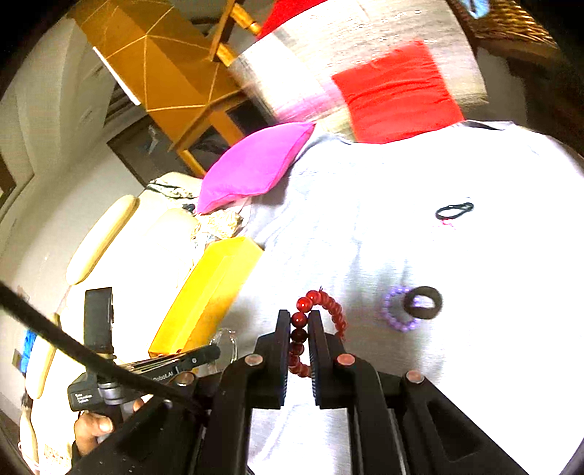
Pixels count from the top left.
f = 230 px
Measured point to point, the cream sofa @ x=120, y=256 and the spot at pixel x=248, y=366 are 97.9 cm apart.
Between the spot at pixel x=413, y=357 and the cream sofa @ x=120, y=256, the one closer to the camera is the spot at pixel x=413, y=357.
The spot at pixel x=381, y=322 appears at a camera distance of 25.2 cm.
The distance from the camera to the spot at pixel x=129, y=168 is 327.8 cm.
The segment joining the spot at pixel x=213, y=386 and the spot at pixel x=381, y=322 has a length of 23.1 cm.
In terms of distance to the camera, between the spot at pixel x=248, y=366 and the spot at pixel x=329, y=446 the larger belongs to the spot at pixel x=329, y=446.
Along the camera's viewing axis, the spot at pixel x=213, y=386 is 6.6 cm out.
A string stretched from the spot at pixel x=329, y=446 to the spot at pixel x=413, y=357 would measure 13.7 cm.
